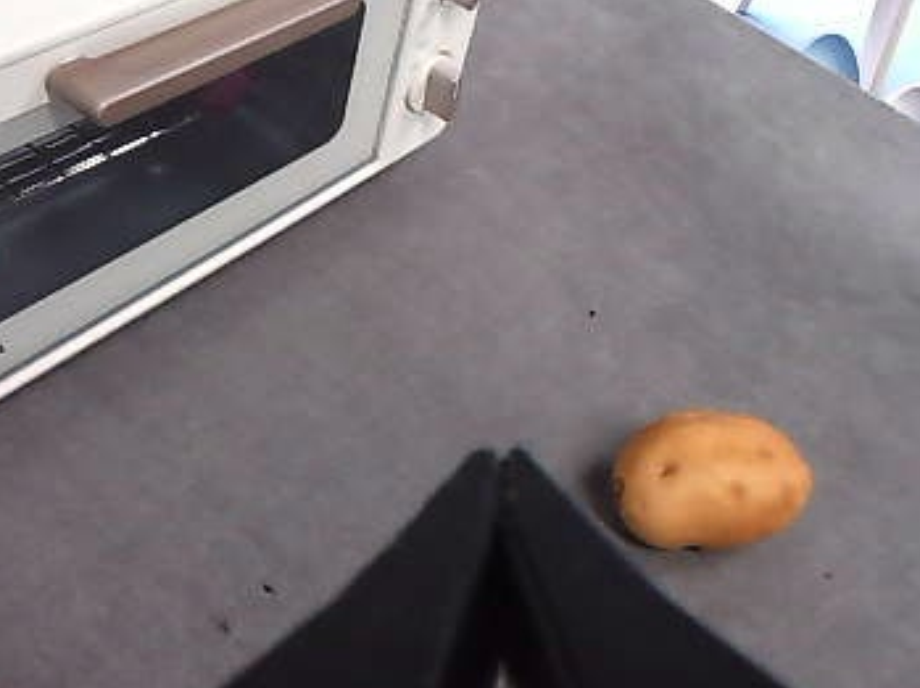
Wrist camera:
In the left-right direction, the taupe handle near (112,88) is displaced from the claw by 134 mm to the left.
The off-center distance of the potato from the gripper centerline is 93 mm to the right.
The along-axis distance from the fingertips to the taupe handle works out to 301 mm.
